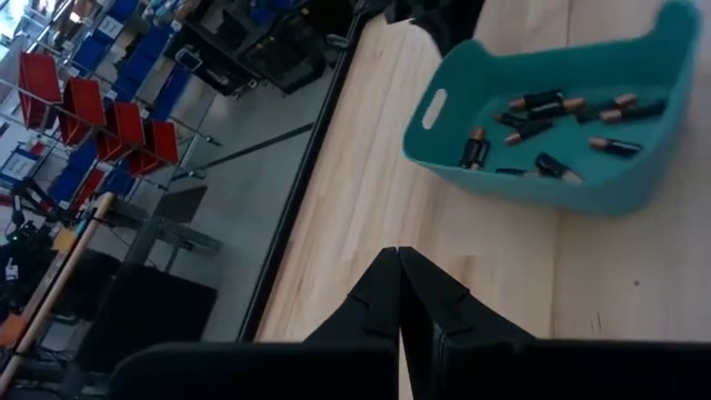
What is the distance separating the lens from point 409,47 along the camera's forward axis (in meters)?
0.582

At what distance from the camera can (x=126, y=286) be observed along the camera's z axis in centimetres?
211.1

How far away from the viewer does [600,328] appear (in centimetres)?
24.5

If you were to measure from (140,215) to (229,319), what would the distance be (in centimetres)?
99.6

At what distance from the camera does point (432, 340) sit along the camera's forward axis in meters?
0.066

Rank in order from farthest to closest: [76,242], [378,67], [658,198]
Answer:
[76,242], [378,67], [658,198]

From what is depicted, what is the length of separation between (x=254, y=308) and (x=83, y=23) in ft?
15.886

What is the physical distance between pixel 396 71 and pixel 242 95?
397.8cm

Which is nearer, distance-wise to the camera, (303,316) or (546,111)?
(546,111)

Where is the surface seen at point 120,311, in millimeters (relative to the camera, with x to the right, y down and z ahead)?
(-1376, 629, 2063)

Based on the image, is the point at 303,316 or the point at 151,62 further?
the point at 151,62

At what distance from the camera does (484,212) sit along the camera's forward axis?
1.145 feet

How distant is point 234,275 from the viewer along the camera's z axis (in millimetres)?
2372

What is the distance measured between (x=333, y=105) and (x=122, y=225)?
2.343 m

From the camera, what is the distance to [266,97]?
3.569 metres

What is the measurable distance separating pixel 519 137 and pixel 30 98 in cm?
386.5

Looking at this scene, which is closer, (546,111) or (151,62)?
(546,111)

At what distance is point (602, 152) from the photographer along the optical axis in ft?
0.975

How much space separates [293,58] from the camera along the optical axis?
9.286 ft

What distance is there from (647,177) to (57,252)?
2933 mm

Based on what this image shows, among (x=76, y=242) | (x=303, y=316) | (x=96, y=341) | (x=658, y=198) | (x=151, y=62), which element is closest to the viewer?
(x=658, y=198)

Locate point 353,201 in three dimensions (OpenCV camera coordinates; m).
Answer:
(-0.005, -0.002, 0.499)

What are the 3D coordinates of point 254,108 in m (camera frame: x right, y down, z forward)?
(-1.040, -0.959, 3.628)
